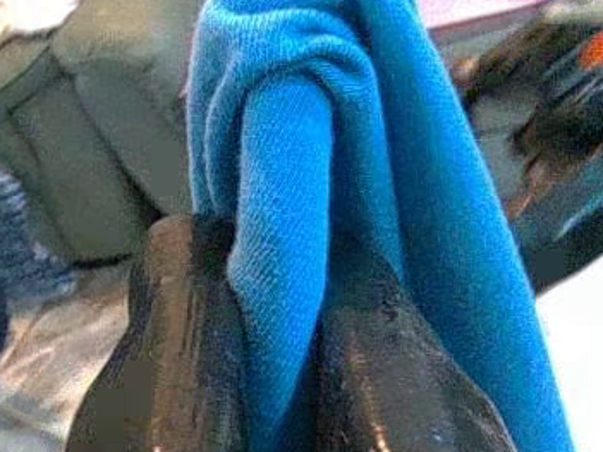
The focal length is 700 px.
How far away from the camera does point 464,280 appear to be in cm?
9.6

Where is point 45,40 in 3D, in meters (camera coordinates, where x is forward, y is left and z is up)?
(1.115, 0.424, 0.309)

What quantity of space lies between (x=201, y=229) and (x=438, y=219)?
0.103 feet

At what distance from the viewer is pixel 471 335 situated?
0.099 meters

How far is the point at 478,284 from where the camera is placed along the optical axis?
0.316 ft

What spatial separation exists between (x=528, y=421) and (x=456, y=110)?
0.153 ft

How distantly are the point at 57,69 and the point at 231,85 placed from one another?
1156 mm

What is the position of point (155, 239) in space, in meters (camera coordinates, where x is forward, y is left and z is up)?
(0.083, 0.018, -0.002)

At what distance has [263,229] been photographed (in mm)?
72

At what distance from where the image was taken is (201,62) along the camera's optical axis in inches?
3.63

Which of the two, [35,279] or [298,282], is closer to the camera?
[298,282]

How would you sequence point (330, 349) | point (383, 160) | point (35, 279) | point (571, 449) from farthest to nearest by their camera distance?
1. point (35, 279)
2. point (571, 449)
3. point (383, 160)
4. point (330, 349)

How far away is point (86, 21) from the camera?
1097mm

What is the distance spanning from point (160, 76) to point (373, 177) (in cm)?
105.5

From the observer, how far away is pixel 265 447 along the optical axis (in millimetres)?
67

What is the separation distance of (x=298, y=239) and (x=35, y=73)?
1.181 m

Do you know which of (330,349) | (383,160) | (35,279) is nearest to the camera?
(330,349)

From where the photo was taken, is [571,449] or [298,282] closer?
[298,282]

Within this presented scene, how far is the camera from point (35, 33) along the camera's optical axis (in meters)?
1.124

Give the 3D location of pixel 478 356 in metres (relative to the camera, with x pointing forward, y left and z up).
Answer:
(0.101, -0.024, -0.018)

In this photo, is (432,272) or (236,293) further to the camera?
(432,272)

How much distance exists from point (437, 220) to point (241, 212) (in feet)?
0.098

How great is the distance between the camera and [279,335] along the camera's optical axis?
2.69 inches
